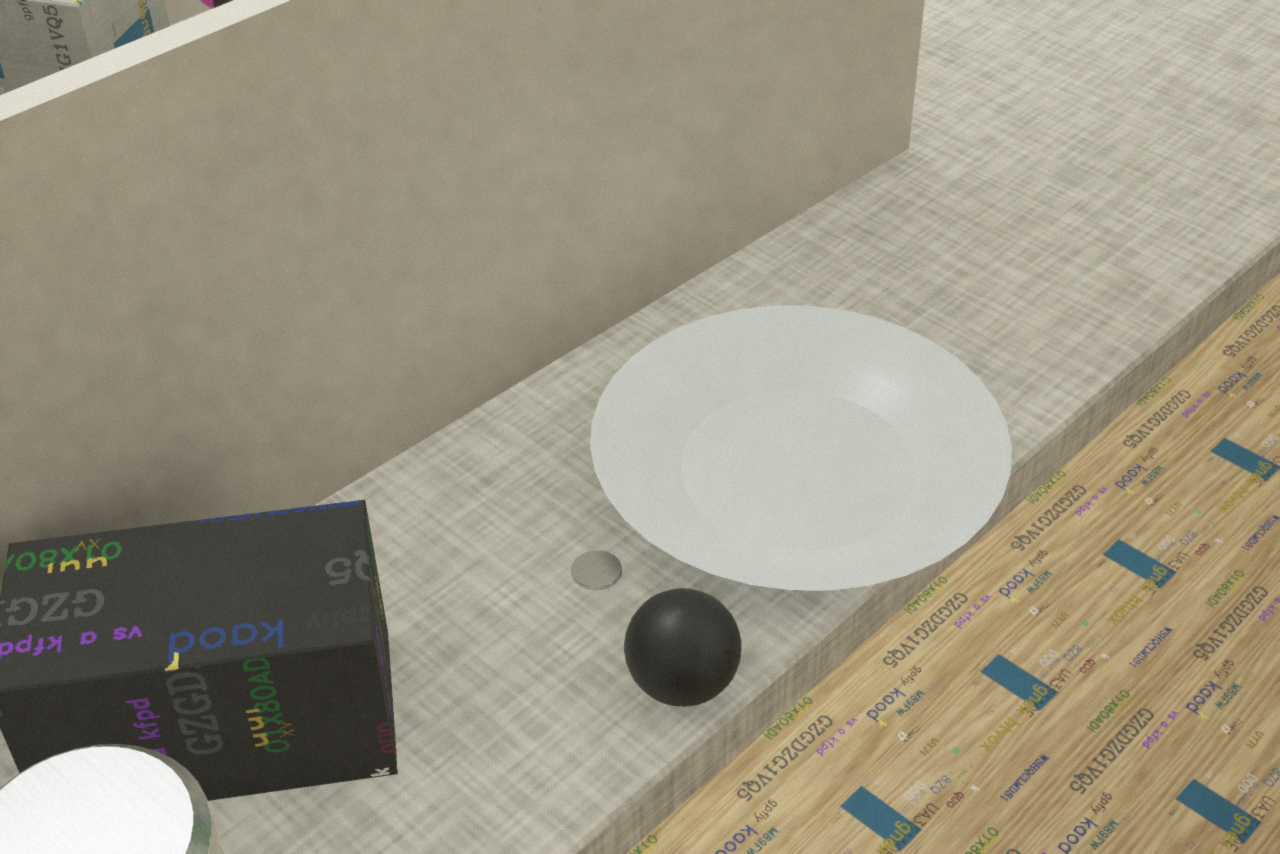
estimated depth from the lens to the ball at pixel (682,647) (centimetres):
59.7
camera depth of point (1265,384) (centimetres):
200.9
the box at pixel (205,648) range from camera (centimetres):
55.4
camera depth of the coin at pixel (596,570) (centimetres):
67.3
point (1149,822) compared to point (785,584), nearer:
point (785,584)
